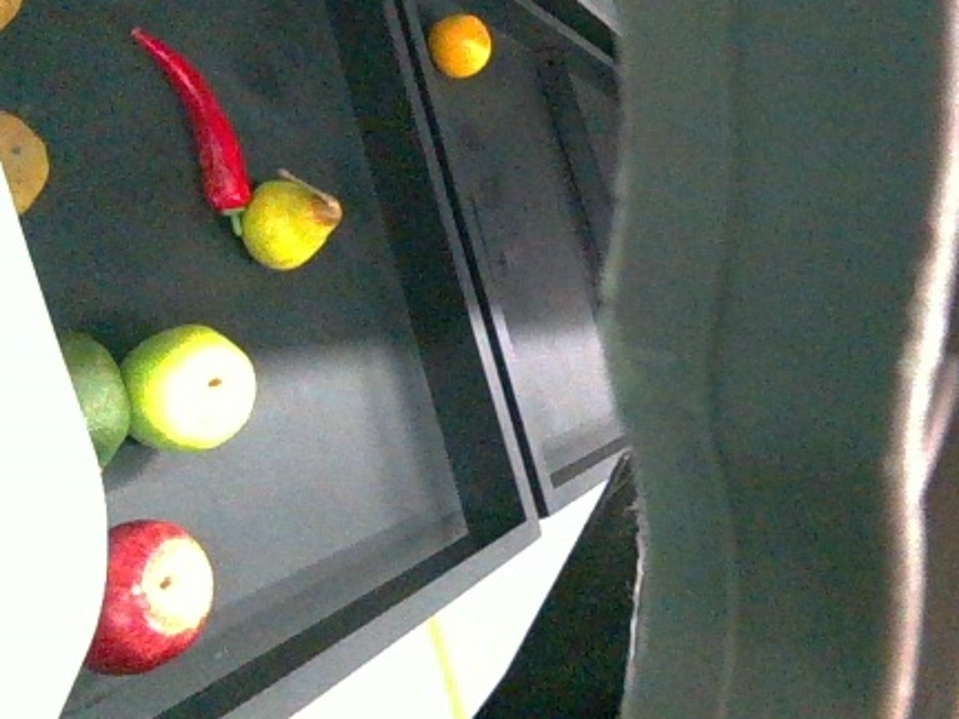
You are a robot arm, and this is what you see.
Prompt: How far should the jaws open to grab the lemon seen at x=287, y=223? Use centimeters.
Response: 6.3 cm

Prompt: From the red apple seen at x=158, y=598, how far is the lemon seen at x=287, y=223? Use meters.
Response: 0.305 m

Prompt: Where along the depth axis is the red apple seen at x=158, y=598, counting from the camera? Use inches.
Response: 18.3 in

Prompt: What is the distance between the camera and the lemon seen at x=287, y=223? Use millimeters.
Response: 680 mm

